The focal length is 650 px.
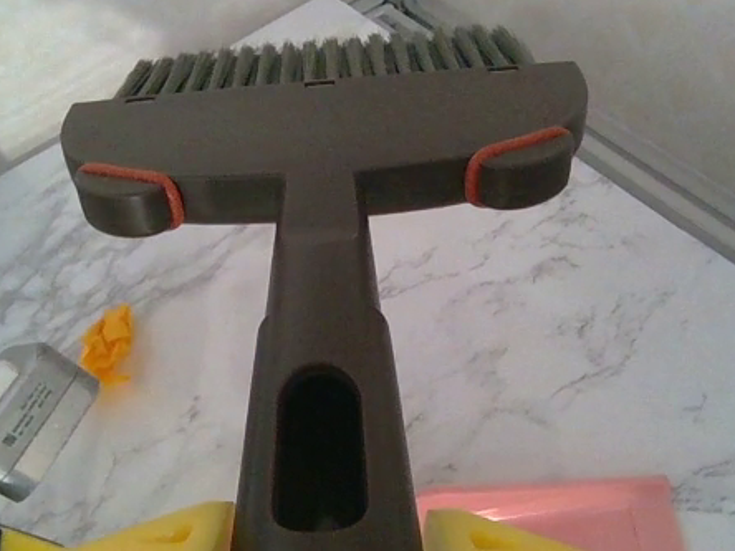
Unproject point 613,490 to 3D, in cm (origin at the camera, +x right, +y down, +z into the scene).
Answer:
(10.2, 9.0, 27.6)

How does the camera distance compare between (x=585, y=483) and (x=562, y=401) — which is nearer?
(x=585, y=483)

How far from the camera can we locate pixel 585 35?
0.44m

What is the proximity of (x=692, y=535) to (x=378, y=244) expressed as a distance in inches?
8.73

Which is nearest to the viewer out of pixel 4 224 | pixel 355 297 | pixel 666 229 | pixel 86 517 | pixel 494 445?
pixel 355 297

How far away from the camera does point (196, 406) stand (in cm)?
35.6

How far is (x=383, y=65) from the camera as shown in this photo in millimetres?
205

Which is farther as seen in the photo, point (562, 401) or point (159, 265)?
point (159, 265)

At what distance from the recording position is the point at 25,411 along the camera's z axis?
18.4 centimetres

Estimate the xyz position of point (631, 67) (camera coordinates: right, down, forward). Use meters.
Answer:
(0.165, -0.131, 0.420)

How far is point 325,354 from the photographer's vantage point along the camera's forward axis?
0.10 m

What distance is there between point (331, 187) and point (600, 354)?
0.22m

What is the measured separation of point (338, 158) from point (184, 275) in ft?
0.96

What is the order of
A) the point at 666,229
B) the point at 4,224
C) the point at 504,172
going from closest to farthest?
the point at 504,172
the point at 666,229
the point at 4,224

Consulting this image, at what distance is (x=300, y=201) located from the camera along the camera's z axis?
14.0 cm

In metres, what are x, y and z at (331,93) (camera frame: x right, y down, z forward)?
(-0.010, -0.051, 0.183)

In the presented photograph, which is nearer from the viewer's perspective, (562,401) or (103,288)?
(562,401)

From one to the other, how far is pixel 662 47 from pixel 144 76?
307mm

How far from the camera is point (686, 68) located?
0.38 meters

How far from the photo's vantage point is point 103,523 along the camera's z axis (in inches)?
12.72

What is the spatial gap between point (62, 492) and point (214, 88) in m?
0.25

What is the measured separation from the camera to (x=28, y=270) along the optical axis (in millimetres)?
470

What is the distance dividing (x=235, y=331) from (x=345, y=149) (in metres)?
0.25
